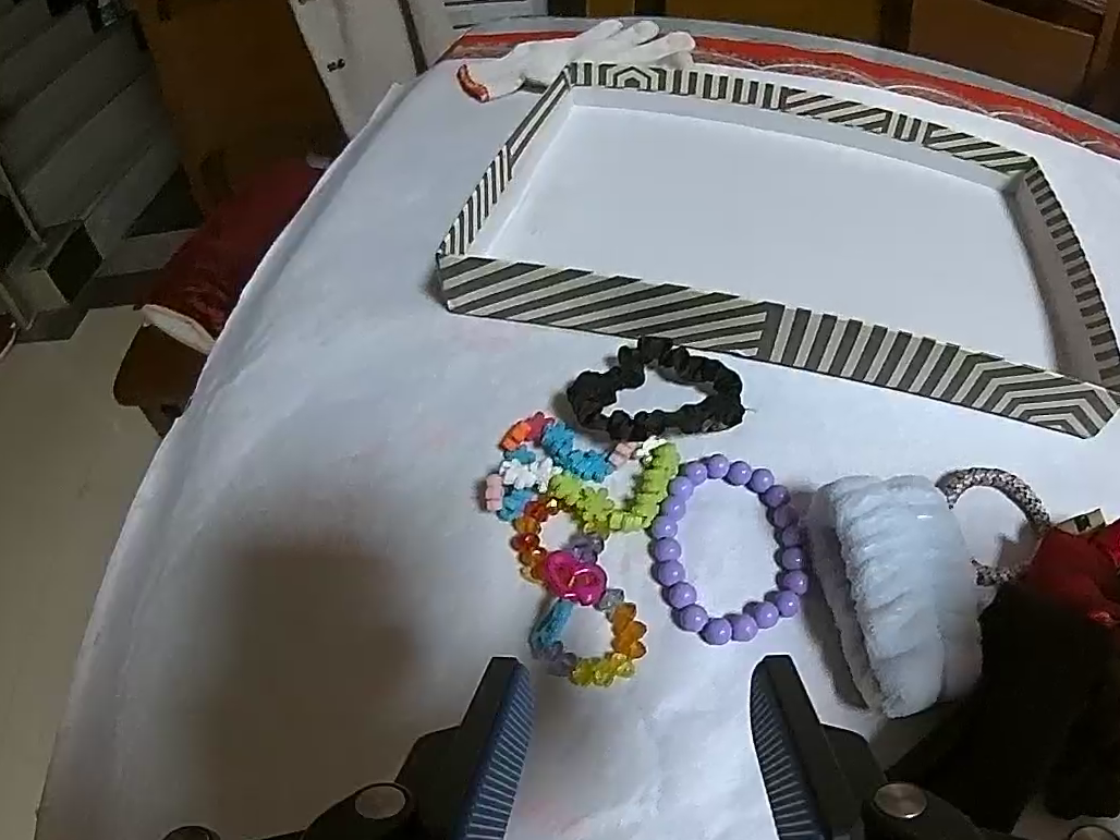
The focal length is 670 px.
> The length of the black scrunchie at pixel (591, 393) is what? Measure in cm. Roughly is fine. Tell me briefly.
7 cm end to end.
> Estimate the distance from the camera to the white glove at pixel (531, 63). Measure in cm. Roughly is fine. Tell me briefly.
Roughly 43 cm from the viewpoint.
